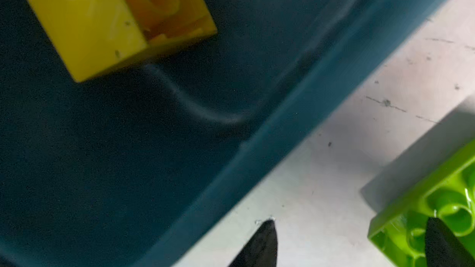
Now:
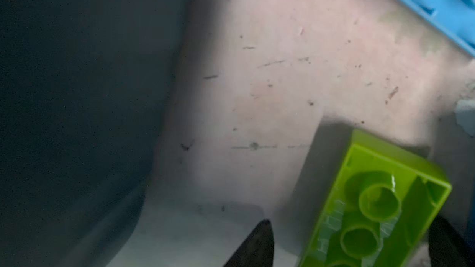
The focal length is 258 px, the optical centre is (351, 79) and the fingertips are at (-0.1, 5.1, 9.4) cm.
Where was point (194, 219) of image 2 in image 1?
[300, 143]
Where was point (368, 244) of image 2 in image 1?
[462, 225]
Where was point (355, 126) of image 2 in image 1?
out of view
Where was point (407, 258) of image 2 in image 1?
out of view
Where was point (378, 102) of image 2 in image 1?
out of view
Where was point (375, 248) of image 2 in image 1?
[466, 230]
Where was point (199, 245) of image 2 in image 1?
[292, 165]
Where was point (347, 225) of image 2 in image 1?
[451, 202]
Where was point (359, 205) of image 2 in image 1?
[467, 189]
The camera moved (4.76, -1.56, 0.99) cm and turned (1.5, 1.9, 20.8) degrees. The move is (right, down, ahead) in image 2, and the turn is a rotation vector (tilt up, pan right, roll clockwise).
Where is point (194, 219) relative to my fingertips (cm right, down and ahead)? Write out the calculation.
Match in image 1: (300, 143)
Lens distortion: small
Without the rotation = (300, 143) rotated by (-1.5, -1.9, -20.8) degrees = (319, 166)
Parallax in x = 319 - 194 = 125 px
Pixels from centre = 319 - 351 = -32 px
Depth = (focal length * move right - pixels from centre * move ahead) / parallax = (258 * 4.76 - (-32) * 0.99) / 125 = (1228.08 - (-31.68)) / 125 = 1259.76 / 125 = 10.1 cm
Right of the camera ≈ -6.1 cm
Down from the camera ≈ 5.1 cm
Offset = (right, down, depth) - fingertips = (-6.1, 5.1, 10.1) - (-0.1, 5.1, 9.4) = (-6.0, 0.0, 0.7) cm
If I closed now, would that point be between the fingertips? no
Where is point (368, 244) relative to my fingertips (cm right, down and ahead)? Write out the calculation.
Match in image 1: (462, 225)
Lens distortion: small
Without the rotation = (462, 225) rotated by (-1.5, -1.9, -20.8) degrees = (499, 184)
Parallax in x = 499 - 368 = 131 px
Pixels from centre = 499 - 351 = 148 px
Depth = (focal length * move right - pixels from centre * move ahead) / parallax = (258 * 4.76 - 148 * 0.99) / 131 = (1228.08 - 146.52) / 131 = 1081.56 / 131 = 8.3 cm
Right of the camera ≈ 0.6 cm
Down from the camera ≈ 4.9 cm
Offset = (right, down, depth) - fingertips = (0.6, 4.9, 8.3) - (-0.1, 5.1, 9.4) = (0.7, -0.2, -1.1) cm
If I closed now, would that point be between the fingertips? yes
